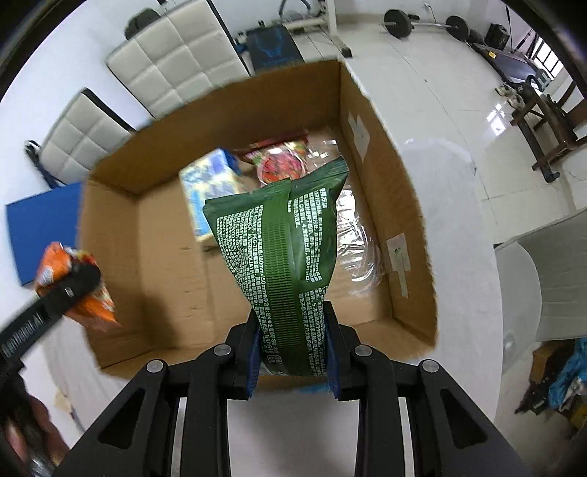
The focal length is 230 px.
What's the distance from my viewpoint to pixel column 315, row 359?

About 3.6 in

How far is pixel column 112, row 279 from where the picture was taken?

About 7.7 in

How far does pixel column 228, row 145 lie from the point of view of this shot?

About 8.0 in

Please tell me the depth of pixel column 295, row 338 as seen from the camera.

About 3.5 in

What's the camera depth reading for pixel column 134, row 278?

About 8.7 in

